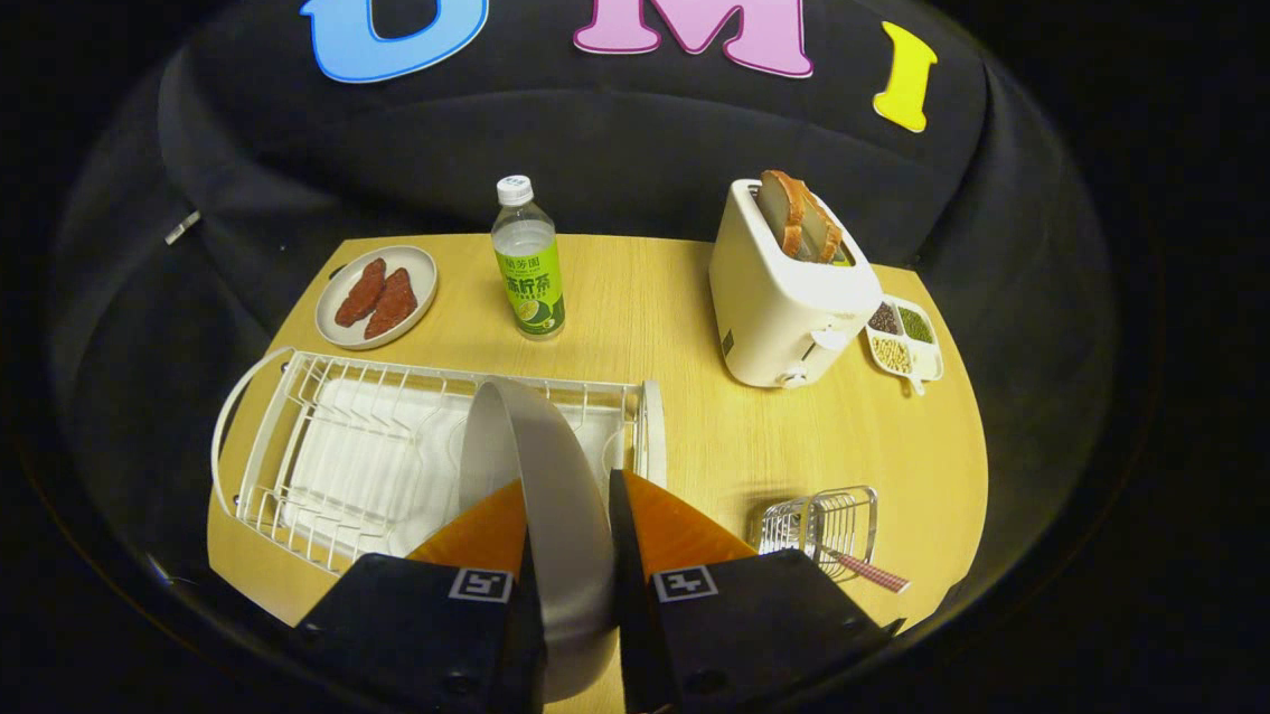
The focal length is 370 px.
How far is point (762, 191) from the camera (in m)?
0.327
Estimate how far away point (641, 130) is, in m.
0.442
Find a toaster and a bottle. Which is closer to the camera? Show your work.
Toaster: at (786, 296), depth ≈ 26.4 cm
Bottle: at (528, 262), depth ≈ 32.3 cm
Depths: 26.4 < 32.3
Closer: toaster
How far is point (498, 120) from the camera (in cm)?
42.4
